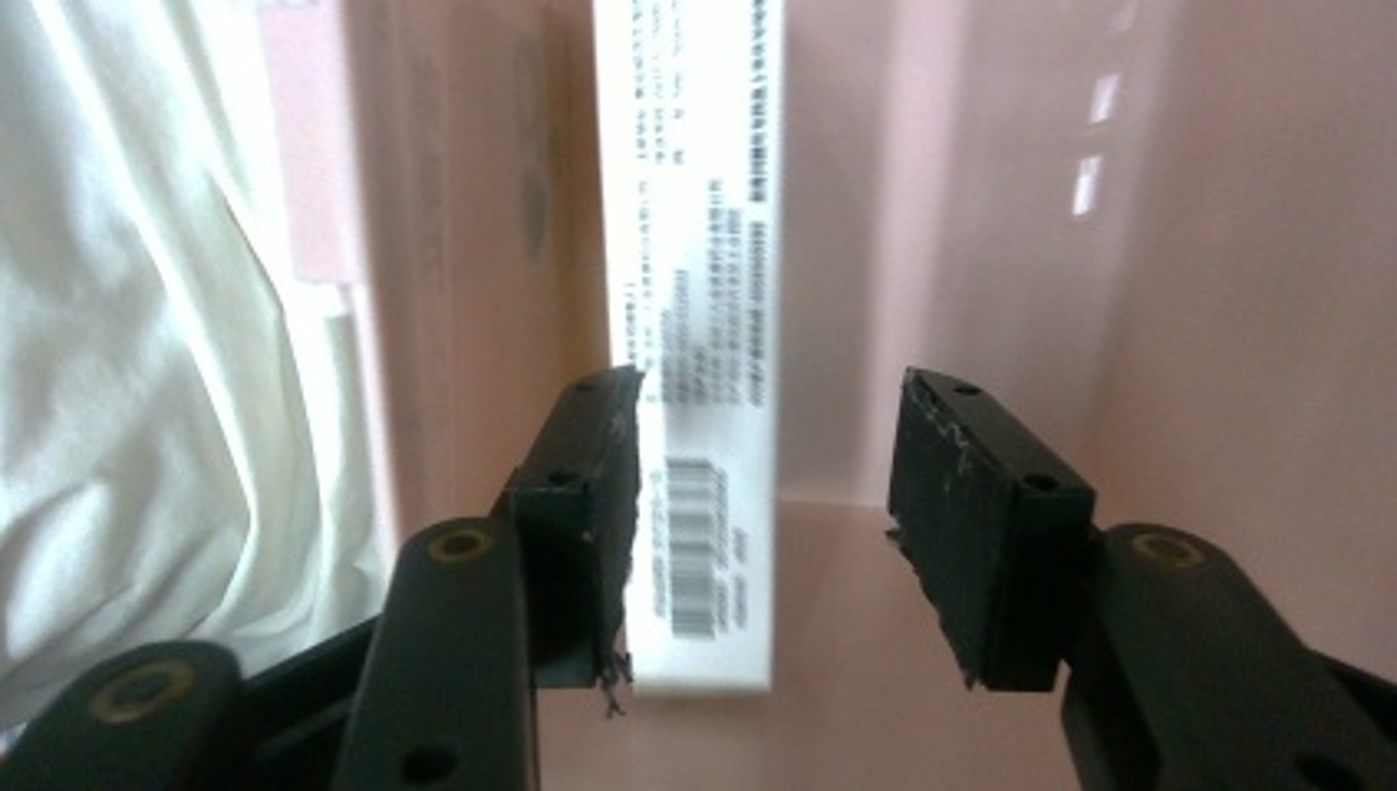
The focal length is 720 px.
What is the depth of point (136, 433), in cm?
22.1
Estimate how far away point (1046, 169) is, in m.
0.192
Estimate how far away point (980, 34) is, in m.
0.184
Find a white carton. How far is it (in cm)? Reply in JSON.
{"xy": [690, 67], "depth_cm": 10.4}
